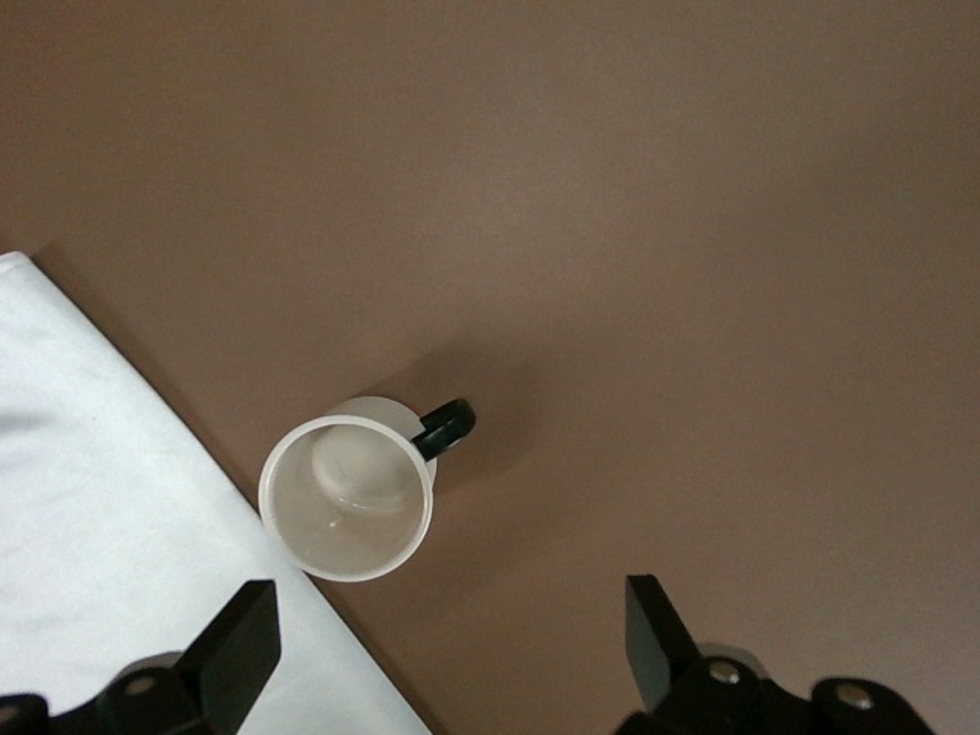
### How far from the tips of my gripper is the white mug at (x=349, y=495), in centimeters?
26.9

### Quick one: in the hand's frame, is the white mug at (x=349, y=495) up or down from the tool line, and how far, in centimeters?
down 5.7

